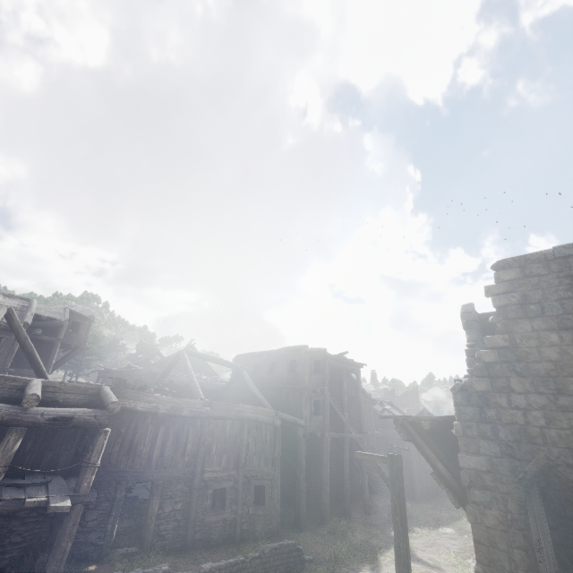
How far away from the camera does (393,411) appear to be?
3136cm

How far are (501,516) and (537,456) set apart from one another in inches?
71.0

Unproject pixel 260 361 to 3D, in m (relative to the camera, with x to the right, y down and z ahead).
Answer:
(-2.17, 6.35, 24.34)

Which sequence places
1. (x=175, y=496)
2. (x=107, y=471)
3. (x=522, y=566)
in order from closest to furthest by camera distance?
(x=522, y=566)
(x=107, y=471)
(x=175, y=496)

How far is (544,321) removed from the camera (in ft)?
26.6

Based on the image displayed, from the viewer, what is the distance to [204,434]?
45.5 ft

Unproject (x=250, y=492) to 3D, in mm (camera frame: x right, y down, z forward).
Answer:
(-1856, 10563, 14664)

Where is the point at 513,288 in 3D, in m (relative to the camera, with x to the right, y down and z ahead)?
(7.03, 0.07, 8.88)

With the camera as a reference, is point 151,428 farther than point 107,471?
Yes

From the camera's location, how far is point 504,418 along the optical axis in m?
7.98

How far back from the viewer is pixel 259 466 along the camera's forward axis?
15.4 meters

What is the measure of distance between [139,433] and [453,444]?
1322 cm

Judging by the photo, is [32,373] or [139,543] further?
[32,373]

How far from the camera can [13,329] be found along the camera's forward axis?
46.7 feet

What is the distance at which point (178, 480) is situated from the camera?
41.5 feet

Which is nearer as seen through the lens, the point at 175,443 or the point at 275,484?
the point at 175,443

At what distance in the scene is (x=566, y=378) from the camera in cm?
746

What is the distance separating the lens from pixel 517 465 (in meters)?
7.51

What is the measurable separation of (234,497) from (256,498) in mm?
2763

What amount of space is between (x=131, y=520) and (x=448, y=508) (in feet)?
82.9

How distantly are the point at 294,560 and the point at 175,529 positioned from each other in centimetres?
511

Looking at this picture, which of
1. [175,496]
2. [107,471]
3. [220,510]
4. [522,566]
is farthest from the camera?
[220,510]

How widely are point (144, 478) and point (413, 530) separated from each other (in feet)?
57.2
